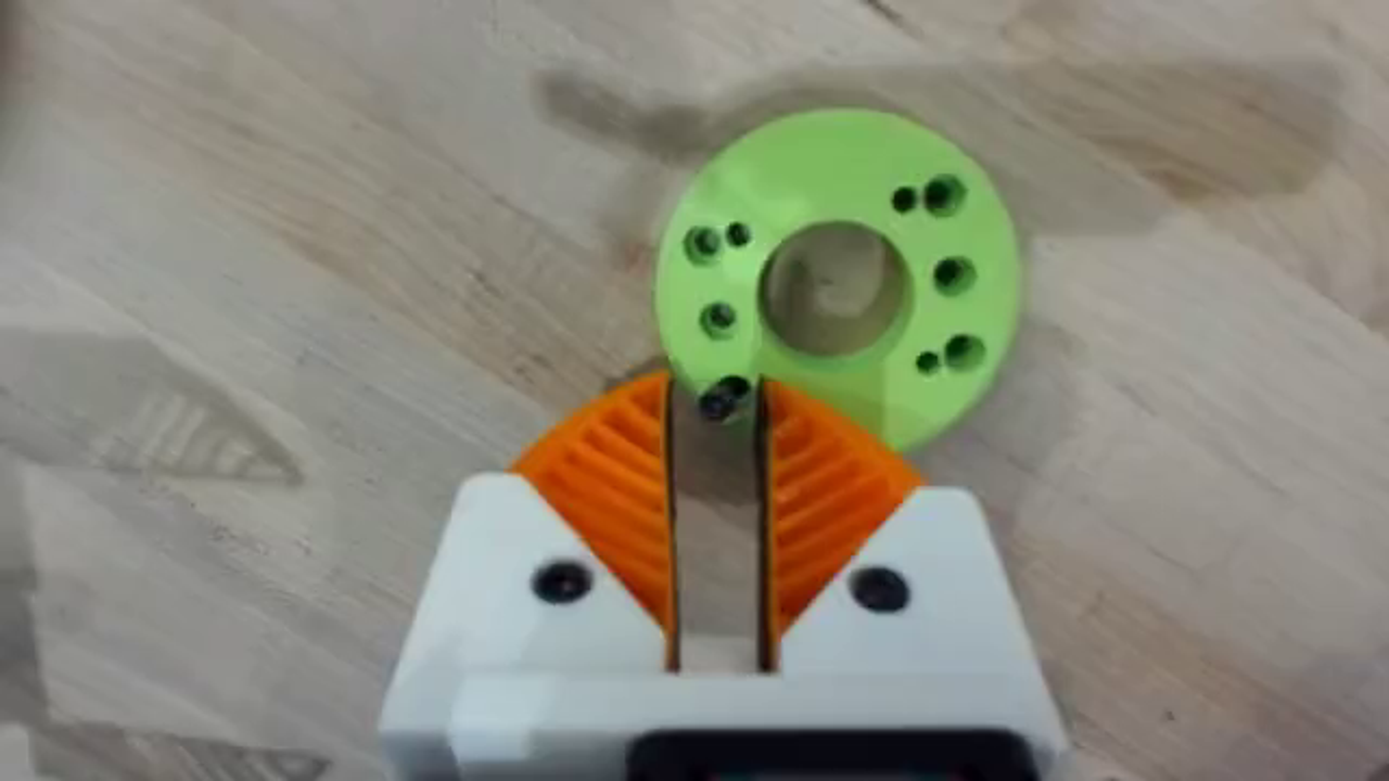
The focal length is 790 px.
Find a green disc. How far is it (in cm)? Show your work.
Location: (836, 163)
Opposite edges: (670, 218), (1017, 316)
Span in pixels = √((1017 - 670)² + (316 - 218)²) = 361 px
Real span ≈ 8.7 cm
Distance = focal length × real span / span in pixels = 790 × 8.7 / 361 = 19.0 cm
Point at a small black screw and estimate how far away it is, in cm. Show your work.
Location: (561, 582)
Opposite edges: (532, 582), (591, 582)
Span in pixels = 591 - 532 = 59 px
Real span ≈ 1.0 cm
Distance = focal length × real span / span in pixels = 790 × 1.0 / 59 = 13.4 cm
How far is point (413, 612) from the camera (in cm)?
25.0
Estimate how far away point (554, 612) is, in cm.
13.4
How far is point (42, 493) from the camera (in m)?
0.26
